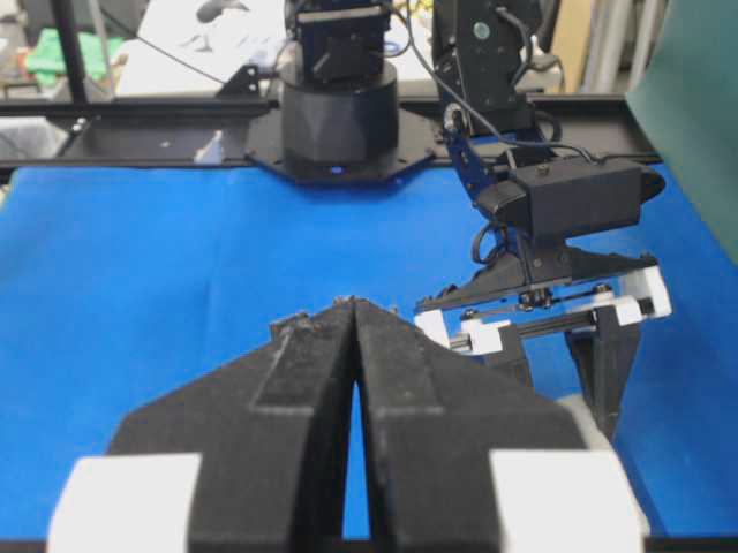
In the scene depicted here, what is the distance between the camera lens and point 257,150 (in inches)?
30.83

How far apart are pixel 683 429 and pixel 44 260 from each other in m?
0.520

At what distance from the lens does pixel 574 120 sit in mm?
907

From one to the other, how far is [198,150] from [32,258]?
0.237 m

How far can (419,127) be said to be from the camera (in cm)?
83.9

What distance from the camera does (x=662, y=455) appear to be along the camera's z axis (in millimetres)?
482

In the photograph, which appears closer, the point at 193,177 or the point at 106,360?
the point at 106,360

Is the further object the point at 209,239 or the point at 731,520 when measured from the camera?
the point at 209,239

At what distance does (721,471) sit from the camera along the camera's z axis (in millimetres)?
472

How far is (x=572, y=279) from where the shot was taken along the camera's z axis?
1.376 feet

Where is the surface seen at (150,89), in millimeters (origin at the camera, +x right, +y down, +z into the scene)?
(-295, -274, 1033)

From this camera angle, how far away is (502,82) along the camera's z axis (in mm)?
470

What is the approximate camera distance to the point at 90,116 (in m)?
0.879

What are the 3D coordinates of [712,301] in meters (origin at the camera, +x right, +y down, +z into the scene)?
(0.287, 0.011, 0.617)

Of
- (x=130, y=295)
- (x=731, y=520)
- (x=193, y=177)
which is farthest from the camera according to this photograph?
(x=193, y=177)

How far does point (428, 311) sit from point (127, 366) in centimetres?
23.9

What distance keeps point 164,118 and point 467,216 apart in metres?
0.396

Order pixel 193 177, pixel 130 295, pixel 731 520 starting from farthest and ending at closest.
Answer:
pixel 193 177 → pixel 130 295 → pixel 731 520

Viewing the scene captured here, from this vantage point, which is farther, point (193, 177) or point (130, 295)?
point (193, 177)

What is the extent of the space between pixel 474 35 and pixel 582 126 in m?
0.474

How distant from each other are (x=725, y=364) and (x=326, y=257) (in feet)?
1.075

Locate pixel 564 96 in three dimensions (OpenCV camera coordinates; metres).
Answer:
(0.251, -0.240, 0.941)

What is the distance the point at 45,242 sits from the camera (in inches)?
26.13
